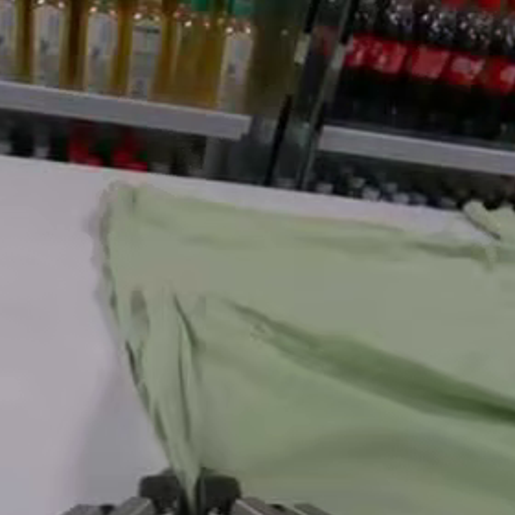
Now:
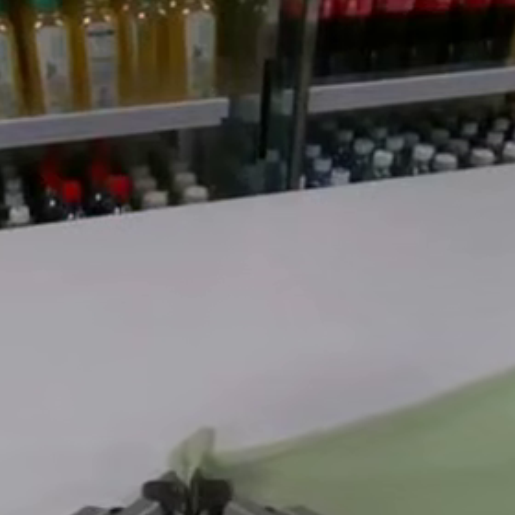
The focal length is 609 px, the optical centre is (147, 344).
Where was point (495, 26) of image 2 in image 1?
[512, 113]
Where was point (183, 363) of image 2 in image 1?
[103, 276]
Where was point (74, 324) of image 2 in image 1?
[29, 232]
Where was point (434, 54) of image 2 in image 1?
[452, 124]
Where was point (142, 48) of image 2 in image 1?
[183, 54]
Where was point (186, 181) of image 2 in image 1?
hidden
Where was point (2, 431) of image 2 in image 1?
out of view
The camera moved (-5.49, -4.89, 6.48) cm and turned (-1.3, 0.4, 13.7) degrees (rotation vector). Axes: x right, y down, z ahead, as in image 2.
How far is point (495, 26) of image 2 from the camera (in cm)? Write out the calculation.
Match in image 1: (512, 113)
Lens distortion: small
Without the rotation = (512, 113) rotated by (1.3, -0.4, -13.7) degrees = (443, 18)
Shift in x = 443 - 495 = -52 px
Pixels from centre = 443 - 147 = 296 px
Depth = (focal length * move right - pixels from centre * move ahead) / shift = (609 * (-5.49) - 296 * 6.48) / (-52) = (-3343.41 - 1918.08) / (-52) = -5261.49 / (-52) = 101.2 cm
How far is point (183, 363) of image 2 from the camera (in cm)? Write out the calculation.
Match in image 1: (103, 276)
Lens distortion: small
Without the rotation = (103, 276) rotated by (1.3, -0.4, -13.7) degrees = (82, 275)
Shift in x = 82 - 183 = -101 px
Pixels from centre = 82 - 147 = -65 px
Depth = (focal length * move right - pixels from centre * move ahead) / shift = (609 * (-5.49) - (-65) * 6.48) / (-101) = (-3343.41 - (-421.2)) / (-101) = -2922.21 / (-101) = 28.9 cm
